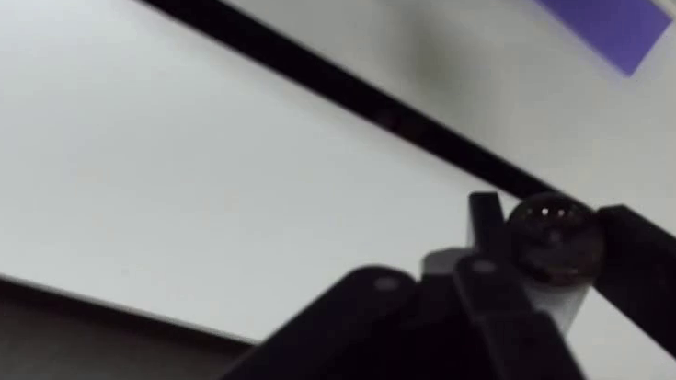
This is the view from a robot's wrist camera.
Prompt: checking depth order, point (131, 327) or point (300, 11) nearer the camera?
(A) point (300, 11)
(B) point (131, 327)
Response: (A) point (300, 11)

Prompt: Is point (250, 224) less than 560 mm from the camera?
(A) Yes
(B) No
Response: (A) Yes

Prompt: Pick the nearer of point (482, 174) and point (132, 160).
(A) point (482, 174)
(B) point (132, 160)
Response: (B) point (132, 160)

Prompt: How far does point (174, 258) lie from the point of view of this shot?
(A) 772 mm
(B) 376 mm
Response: (B) 376 mm

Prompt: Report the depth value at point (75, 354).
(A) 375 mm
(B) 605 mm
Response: (A) 375 mm

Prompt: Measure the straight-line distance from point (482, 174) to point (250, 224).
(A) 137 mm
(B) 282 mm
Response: (A) 137 mm

